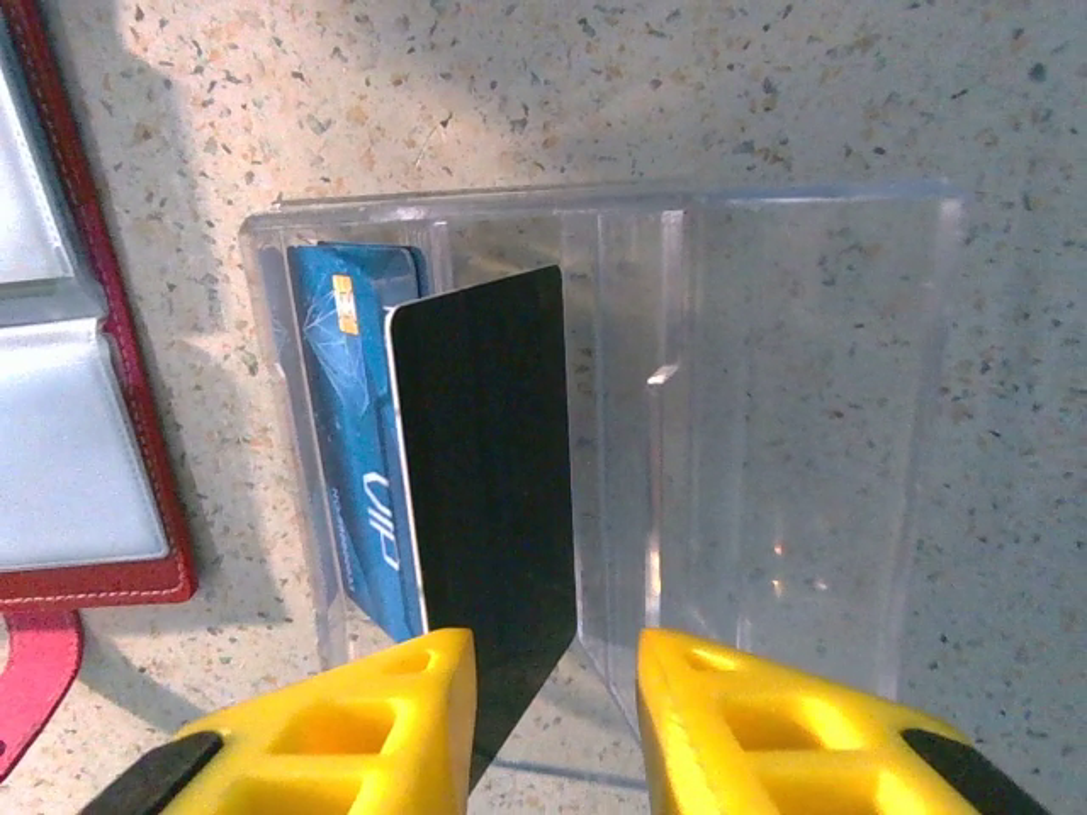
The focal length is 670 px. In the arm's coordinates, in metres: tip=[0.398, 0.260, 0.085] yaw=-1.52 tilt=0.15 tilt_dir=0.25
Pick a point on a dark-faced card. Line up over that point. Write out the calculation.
Dark-faced card: at (486, 476)
Spot straight below the gripper: (561, 504)
Offset right in the image ≈ -0.013 m
Offset up in the image ≈ 0.015 m
Image right, in the arm's axes = (cos(yaw), sin(yaw)) = (cos(-1.52), sin(-1.52)) = (0.051, -0.999)
Image up, in the arm's axes = (-sin(yaw), cos(yaw)) = (0.999, 0.051)
Move = offset right × image right + offset up × image up = -0.013 × (0.051, -0.999) + 0.015 × (0.999, 0.051) = (0.014, 0.014) m
New position = tip + move = (0.398, 0.260) + (0.014, 0.014) = (0.412, 0.274) m
Length of the move = √(0.014² + 0.014²) = 0.01980 m
Already lined up (within 0.02 m)? 0.01980 < 0.02, so yes
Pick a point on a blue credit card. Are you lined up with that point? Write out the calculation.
Blue credit card: at (359, 442)
Spot straight below the gripper: (561, 504)
Offset right in the image ≈ -0.039 m
Offset up in the image ≈ 0.016 m
Image right, in the arm's axes = (cos(yaw), sin(yaw)) = (cos(-1.52), sin(-1.52)) = (0.051, -0.999)
Image up, in the arm's axes = (-sin(yaw), cos(yaw)) = (0.999, 0.051)
Move = offset right × image right + offset up × image up = -0.039 × (0.051, -0.999) + 0.016 × (0.999, 0.051) = (0.014, 0.040) m
New position = tip + move = (0.398, 0.260) + (0.014, 0.040) = (0.412, 0.300) m
Length of the move = √(0.014² + 0.040²) = 0.042 m
Lined up (within 0.02 m)? 0.042 ≥ 0.02, so no
